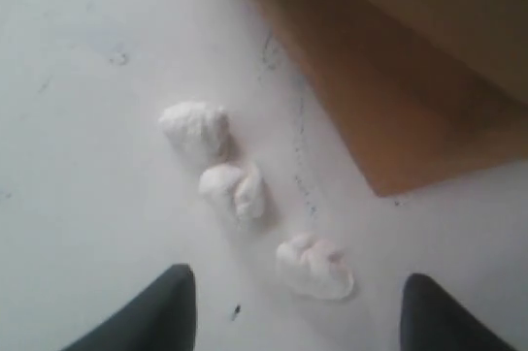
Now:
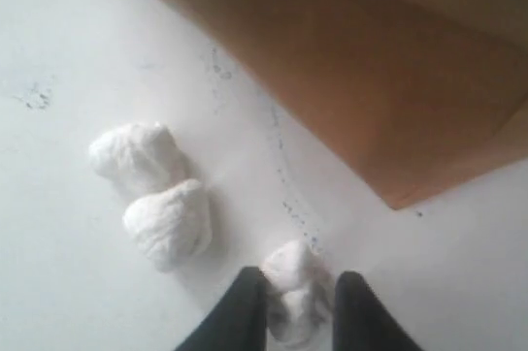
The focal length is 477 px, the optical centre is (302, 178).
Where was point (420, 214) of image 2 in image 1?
[397, 204]
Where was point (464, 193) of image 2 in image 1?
[434, 194]
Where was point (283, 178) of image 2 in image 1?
[301, 156]
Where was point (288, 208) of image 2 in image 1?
[300, 180]
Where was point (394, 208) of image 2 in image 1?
[378, 196]
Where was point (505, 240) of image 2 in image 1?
[458, 235]
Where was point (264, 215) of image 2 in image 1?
[281, 182]
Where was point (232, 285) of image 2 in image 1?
on the gripper
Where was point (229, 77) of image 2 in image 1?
[274, 70]
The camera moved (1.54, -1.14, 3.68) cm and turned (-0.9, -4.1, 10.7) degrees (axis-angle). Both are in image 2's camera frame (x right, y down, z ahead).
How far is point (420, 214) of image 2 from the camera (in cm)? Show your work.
Match in image 1: (397, 204)
Lens distortion: small
Corrected for the turn = (397, 204) rotated by (0.9, 4.1, -10.7) degrees = (435, 175)
Parallax in y = 175 - 214 = -39 px
Pixels from centre = 175 - 178 = -3 px
Depth = (focal length × move down - pixels from centre × move ahead) / parallax = (477 × (-1.14) - (-3) × 3.68) / (-39) = (-543.78 - (-11.04)) / (-39) = -532.74 / (-39) = 13.7 cm
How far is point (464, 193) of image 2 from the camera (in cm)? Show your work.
Match in image 1: (434, 194)
Lens distortion: small
Corrected for the turn = (434, 194) rotated by (0.9, 4.1, -10.7) degrees = (471, 158)
Parallax in y = 158 - 193 = -35 px
Pixels from centre = 158 - 178 = -20 px
Depth = (focal length × move down - pixels from centre × move ahead) / parallax = (477 × (-1.14) - (-20) × 3.68) / (-35) = (-543.78 - (-73.6)) / (-35) = -470.18 / (-35) = 13.4 cm
